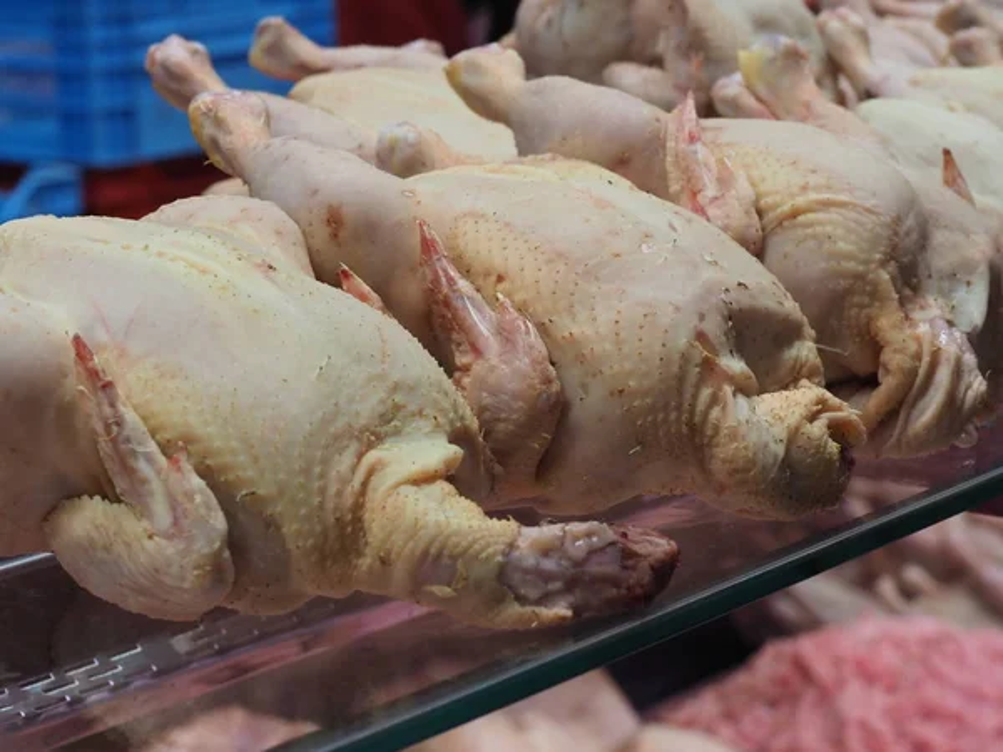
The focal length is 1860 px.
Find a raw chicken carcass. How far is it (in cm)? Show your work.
Pixel: (587, 309)
Edge pixels: (191, 109), (848, 470)
Apparent size = √((848 − 191)² + (470 − 109)²) = 750 px
Physical size ≈ 36.0 cm
Depth = focal length × physical size / apparent size = 1860 × 36.0 / 750 = 89.3 cm
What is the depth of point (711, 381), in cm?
87.4
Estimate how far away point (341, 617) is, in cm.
88.5
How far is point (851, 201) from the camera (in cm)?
98.1
